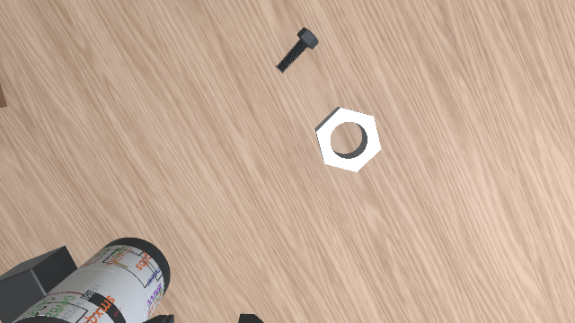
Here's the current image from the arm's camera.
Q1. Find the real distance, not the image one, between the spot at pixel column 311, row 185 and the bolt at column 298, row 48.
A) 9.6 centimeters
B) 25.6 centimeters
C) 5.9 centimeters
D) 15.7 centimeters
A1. A

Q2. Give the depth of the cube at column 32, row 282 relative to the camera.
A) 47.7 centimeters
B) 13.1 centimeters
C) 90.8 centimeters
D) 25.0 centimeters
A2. D

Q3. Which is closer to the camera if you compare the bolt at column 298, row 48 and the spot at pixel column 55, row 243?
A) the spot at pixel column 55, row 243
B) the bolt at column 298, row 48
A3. B

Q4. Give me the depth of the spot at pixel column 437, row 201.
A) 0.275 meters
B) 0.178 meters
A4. A

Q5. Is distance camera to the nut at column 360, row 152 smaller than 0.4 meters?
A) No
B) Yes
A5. B

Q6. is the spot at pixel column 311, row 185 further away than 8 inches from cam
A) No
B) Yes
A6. B

